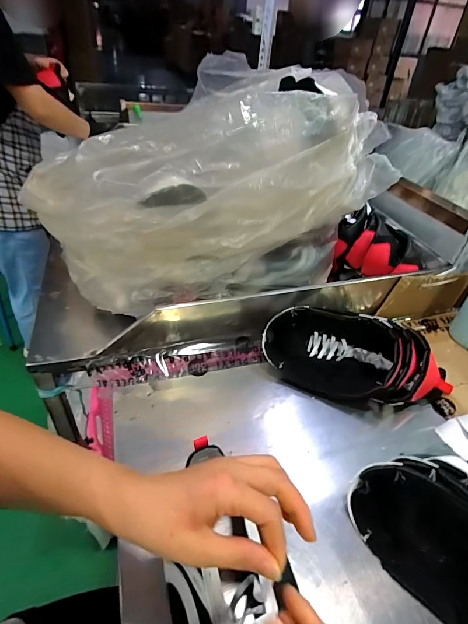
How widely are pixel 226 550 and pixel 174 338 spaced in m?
0.390

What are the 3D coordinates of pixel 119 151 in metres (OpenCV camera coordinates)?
(-0.160, -0.226, 0.494)

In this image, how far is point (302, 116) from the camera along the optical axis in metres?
0.501

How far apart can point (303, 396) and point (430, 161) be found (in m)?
2.352

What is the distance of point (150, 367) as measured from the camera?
0.590 metres

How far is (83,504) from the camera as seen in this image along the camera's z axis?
267 mm

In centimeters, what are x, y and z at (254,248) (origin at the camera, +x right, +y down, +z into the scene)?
(3.1, -9.6, 53.5)

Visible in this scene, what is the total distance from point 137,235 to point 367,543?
47.4cm

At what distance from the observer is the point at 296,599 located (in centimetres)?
25.4

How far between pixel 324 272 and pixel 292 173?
0.936 feet

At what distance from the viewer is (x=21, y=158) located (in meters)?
1.082

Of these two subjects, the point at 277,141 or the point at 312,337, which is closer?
the point at 277,141

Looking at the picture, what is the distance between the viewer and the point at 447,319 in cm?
73.8

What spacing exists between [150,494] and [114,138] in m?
0.472

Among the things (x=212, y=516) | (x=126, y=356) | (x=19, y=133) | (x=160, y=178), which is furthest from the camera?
(x=19, y=133)

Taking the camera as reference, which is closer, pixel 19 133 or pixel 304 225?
pixel 304 225

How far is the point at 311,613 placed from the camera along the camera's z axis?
0.246m

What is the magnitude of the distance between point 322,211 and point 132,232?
0.308 m

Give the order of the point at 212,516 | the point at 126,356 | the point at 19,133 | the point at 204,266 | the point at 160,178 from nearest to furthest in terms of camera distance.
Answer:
the point at 212,516, the point at 160,178, the point at 204,266, the point at 126,356, the point at 19,133

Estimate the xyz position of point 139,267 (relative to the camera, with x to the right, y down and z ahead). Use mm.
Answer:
(-140, -66, 524)

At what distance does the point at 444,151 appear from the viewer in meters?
2.234

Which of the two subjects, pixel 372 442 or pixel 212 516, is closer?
pixel 212 516

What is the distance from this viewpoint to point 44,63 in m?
1.205
